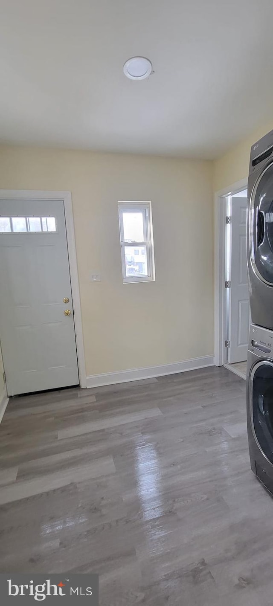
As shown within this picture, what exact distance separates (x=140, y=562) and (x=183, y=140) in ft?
10.1

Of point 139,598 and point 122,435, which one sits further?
point 122,435

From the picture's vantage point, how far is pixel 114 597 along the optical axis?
102 centimetres

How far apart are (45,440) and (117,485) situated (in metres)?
0.77

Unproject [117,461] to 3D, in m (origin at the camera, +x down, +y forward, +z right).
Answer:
(1.12, 1.74, -0.13)

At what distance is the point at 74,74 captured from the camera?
1.50m

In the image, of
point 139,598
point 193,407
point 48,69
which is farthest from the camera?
point 193,407

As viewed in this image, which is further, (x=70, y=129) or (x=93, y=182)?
(x=93, y=182)

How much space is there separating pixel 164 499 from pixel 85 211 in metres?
2.51

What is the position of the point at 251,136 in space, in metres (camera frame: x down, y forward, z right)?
(-1.58, 2.34, 1.09)

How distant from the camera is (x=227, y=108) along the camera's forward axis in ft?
6.26

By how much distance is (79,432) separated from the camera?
2086 mm

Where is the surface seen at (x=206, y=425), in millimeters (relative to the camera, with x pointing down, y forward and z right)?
(1032, 2074, 588)

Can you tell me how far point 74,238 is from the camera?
2592mm

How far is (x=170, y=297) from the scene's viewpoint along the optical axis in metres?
2.99

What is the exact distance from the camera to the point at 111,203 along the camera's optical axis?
8.68 feet

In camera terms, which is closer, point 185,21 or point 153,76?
point 185,21

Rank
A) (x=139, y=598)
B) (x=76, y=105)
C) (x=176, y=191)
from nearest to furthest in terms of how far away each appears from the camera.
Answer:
(x=139, y=598)
(x=76, y=105)
(x=176, y=191)

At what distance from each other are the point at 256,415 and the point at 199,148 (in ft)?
8.36

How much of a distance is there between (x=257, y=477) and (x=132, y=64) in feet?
8.54

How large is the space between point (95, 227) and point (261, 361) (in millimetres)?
2057

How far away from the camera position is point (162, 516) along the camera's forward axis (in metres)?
1.34

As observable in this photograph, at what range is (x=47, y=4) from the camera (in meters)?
1.09
